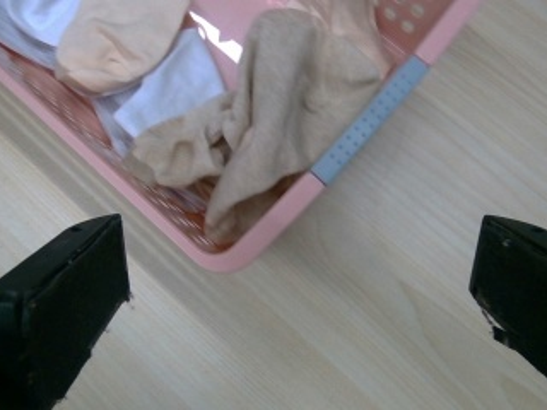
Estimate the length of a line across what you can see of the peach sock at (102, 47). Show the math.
True size ≈ 7.9 cm
Edges: (57, 47), (170, 47)
Apparent size = 170 − 57 = 113 px
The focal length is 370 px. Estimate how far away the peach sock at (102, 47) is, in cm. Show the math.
Depth = focal length × true size ÷ apparent size = 370 × 7.9 ÷ 113 = 25.9 cm
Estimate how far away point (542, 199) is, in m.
0.25
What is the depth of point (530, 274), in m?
0.07
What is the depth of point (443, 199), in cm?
25.4
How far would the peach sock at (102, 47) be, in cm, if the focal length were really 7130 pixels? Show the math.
Depth = focal length × true size ÷ apparent size = 7130 × 7.9 ÷ 113 = 498.5 cm
